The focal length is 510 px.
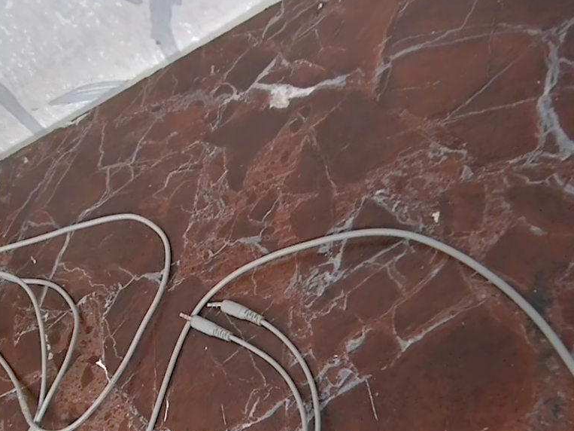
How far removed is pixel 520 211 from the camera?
294 millimetres

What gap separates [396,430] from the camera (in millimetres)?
263

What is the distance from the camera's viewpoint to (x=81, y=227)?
0.464 m

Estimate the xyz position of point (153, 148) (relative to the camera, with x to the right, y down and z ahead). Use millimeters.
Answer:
(-124, -54, 468)

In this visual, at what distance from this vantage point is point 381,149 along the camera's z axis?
354 mm

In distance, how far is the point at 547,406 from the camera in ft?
0.793

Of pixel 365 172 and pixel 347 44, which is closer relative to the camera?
pixel 365 172

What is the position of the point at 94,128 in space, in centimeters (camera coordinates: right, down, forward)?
(-20.2, -8.1, 52.7)

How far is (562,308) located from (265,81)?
274mm

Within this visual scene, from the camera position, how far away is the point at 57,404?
376 millimetres

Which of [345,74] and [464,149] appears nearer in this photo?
[464,149]

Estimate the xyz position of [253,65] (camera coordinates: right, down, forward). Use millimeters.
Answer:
(-32, -114, 455)

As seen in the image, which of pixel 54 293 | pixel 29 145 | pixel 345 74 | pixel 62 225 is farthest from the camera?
pixel 29 145

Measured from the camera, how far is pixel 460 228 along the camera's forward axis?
304 mm

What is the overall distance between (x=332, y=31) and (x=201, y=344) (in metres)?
0.249

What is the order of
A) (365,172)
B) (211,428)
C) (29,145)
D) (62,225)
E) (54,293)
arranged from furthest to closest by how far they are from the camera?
(29,145) > (62,225) > (54,293) > (365,172) > (211,428)

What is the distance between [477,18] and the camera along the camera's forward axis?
37.0cm

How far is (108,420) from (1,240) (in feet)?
0.893

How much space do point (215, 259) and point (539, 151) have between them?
0.694ft

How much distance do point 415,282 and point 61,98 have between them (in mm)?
470

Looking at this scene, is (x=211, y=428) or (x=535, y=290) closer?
(x=535, y=290)

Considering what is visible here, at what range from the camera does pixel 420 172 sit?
1.093 feet

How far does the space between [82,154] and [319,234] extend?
29.9 centimetres
